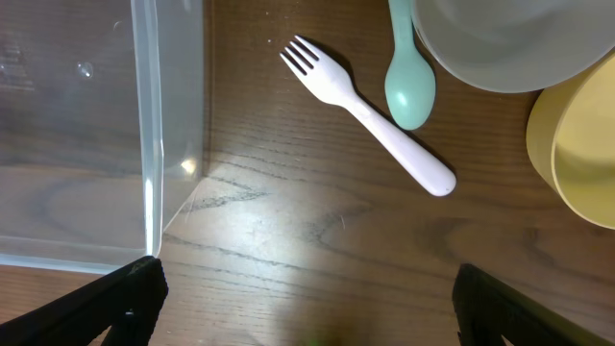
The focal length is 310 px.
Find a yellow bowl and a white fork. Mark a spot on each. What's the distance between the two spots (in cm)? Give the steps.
Yellow bowl: pixel (571, 124), depth: about 21.5 cm
White fork: pixel (325, 78), depth: about 20.8 cm
Offset across the image: about 17.4 cm
Depth offset = 21.5 - 20.8 = 0.7 cm
Distance = sqrt(offset across the image^2 + depth offset^2) = sqrt(17.4^2 + 0.7^2) = 17.4 cm
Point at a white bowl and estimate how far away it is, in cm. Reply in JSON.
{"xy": [517, 59], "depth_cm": 19.0}
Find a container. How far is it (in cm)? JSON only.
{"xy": [103, 77], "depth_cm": 22.3}
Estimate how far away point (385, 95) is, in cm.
21.9
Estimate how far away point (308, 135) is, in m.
0.231
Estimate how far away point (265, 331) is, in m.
0.294
